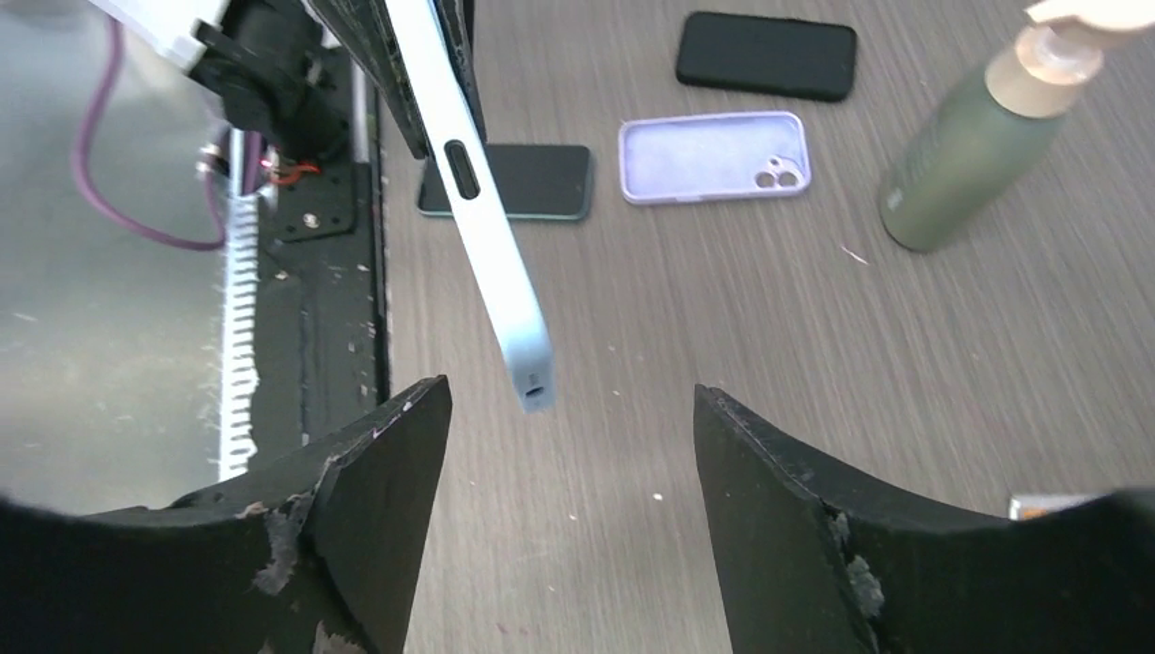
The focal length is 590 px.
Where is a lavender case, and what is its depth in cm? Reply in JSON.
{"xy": [719, 156], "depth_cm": 49.1}
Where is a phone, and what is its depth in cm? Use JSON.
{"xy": [787, 57], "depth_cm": 50.5}
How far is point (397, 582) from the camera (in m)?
0.110
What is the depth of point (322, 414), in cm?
45.8
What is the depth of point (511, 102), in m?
0.530
